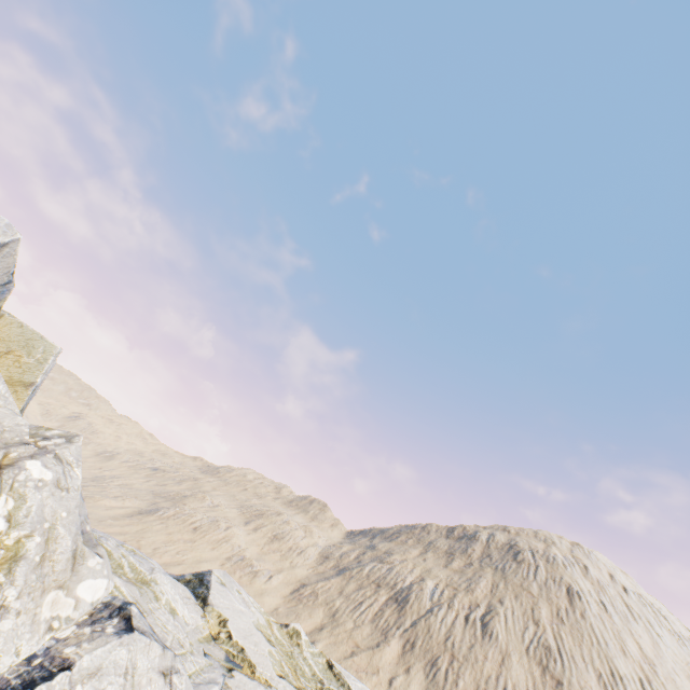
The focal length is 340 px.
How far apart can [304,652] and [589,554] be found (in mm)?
90801

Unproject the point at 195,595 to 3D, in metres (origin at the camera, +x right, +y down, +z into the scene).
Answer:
(-7.81, 13.11, 18.05)

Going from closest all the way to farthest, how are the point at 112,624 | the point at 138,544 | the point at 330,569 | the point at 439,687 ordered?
the point at 112,624, the point at 439,687, the point at 138,544, the point at 330,569

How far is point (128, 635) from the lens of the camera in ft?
28.1

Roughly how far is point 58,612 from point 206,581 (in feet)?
43.9

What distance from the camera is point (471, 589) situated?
6325 centimetres

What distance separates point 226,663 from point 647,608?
9161 centimetres

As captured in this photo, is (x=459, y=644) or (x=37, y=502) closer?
(x=37, y=502)

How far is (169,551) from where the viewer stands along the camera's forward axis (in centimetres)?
6081

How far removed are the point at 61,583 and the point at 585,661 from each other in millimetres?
70900

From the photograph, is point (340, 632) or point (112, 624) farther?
point (340, 632)

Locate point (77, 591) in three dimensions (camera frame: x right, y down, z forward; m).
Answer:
(-6.37, 5.86, 8.20)

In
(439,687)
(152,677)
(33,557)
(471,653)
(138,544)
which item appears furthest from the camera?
(138,544)

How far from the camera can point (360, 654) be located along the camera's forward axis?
46.8 m

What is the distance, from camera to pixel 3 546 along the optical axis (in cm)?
771

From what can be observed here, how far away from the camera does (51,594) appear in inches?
307

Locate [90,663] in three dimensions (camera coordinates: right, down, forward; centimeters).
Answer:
(-564, 705, 764)

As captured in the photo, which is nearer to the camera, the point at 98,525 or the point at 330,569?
the point at 98,525

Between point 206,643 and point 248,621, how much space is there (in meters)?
2.82

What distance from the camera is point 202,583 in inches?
744

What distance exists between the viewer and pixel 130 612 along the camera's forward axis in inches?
367

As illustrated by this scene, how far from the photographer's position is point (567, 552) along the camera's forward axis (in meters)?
79.1

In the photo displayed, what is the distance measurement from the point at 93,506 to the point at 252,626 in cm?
7558
